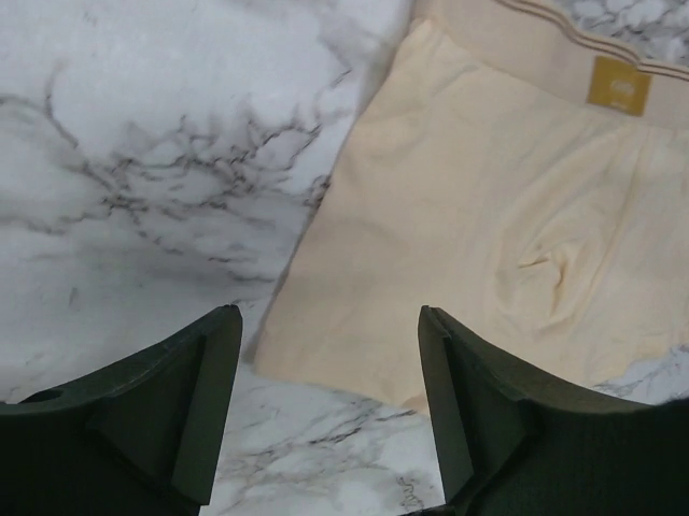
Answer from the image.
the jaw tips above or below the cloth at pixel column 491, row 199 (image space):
below
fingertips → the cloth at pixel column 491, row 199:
13.0 cm
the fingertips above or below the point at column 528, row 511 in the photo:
above
